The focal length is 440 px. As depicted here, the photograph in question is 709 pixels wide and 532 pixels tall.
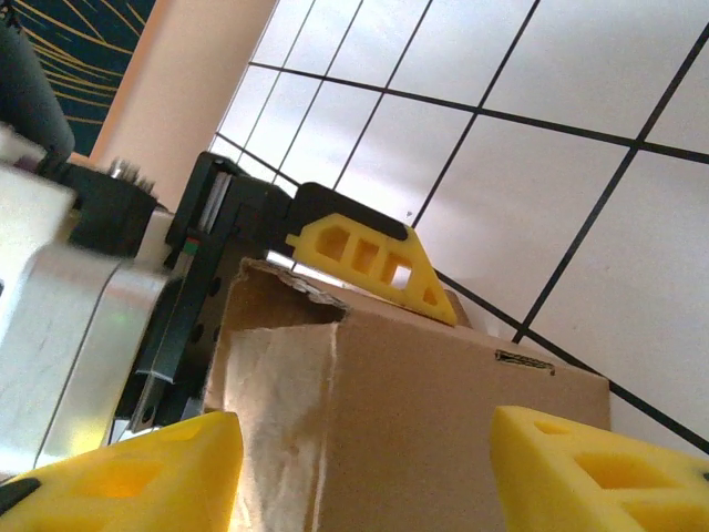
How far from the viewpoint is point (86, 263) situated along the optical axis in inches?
3.77

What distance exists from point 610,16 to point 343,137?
7.98 inches

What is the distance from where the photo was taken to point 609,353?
0.608 ft

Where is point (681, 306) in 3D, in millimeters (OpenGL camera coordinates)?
(130, -14, -172)

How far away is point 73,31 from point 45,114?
1.728ft

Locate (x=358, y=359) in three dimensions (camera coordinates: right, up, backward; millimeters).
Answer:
(1, -19, -92)

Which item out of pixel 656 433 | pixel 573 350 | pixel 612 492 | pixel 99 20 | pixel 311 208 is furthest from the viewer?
pixel 99 20

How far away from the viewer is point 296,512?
0.085 meters

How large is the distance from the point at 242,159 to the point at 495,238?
0.353 meters

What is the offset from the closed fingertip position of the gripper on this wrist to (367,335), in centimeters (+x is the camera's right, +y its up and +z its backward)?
(0.1, 2.1, -0.1)

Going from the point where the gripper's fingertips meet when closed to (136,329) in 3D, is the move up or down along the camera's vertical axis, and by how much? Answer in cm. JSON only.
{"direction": "up", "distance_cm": 2.1}

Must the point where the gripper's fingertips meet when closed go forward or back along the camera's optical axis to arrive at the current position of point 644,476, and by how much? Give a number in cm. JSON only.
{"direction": "back", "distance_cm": 2.7}

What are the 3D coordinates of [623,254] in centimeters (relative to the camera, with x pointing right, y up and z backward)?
(11.9, 0.7, -19.1)

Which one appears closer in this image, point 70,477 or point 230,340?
point 70,477

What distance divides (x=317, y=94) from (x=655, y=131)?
30.1 cm

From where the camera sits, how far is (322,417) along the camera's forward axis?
0.283 feet

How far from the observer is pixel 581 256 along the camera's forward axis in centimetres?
20.5

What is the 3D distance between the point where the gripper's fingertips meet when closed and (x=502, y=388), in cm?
5.6

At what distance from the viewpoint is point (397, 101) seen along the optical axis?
0.332 meters

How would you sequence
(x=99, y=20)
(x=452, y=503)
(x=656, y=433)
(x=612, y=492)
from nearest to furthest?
(x=612, y=492), (x=452, y=503), (x=656, y=433), (x=99, y=20)

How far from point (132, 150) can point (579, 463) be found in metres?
0.695

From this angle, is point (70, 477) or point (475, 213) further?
point (475, 213)

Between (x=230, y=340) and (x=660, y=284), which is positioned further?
(x=660, y=284)

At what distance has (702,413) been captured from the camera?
0.159 m

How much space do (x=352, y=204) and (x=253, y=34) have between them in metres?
0.610

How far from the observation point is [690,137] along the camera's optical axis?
18.5 centimetres

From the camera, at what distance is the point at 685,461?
0.066m
